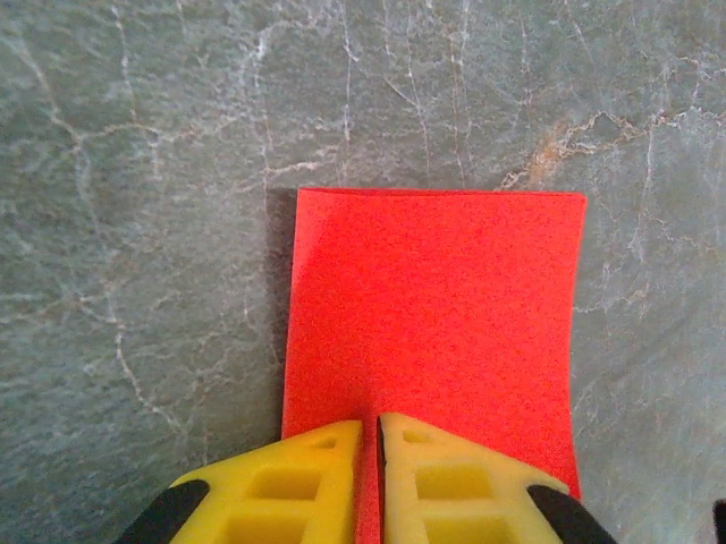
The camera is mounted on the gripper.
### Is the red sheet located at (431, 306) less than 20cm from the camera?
Yes

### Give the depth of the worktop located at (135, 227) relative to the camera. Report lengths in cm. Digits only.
6.3

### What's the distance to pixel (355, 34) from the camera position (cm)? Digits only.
7.9

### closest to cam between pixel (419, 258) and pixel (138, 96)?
pixel (138, 96)

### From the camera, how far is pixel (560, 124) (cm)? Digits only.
11.9

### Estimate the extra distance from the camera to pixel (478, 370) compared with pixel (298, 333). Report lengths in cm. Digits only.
3.1

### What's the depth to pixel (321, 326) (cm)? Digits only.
8.4

